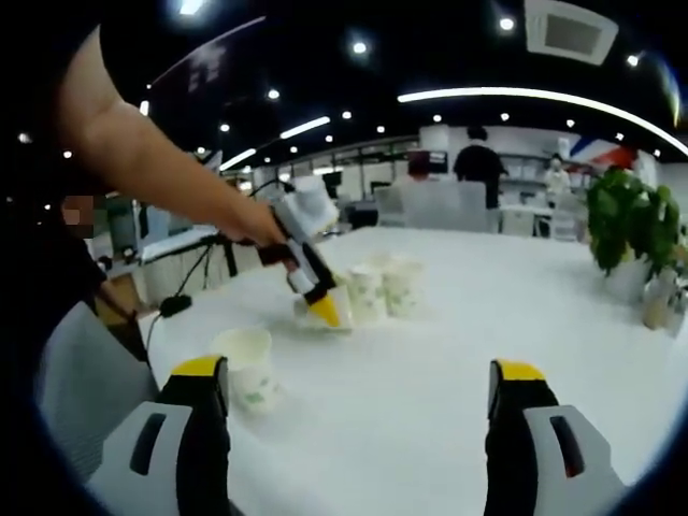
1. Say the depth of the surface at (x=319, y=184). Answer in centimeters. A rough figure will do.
27cm
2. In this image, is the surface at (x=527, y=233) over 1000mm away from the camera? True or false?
True
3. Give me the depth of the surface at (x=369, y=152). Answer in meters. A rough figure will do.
5.59m
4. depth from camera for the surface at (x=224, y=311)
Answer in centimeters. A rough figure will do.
43cm
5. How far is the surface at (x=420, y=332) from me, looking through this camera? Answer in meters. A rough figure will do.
0.33m
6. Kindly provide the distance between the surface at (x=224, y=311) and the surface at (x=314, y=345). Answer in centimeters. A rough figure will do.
26cm
